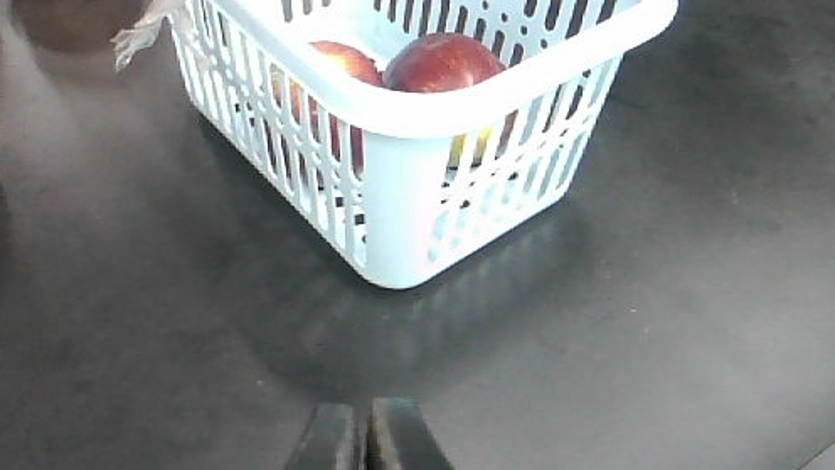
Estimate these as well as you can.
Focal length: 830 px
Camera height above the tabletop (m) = 0.353
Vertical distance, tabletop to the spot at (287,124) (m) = 0.082
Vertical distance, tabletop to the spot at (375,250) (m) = 0.039
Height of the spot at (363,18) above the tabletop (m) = 0.018
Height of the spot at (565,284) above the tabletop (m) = 0.000
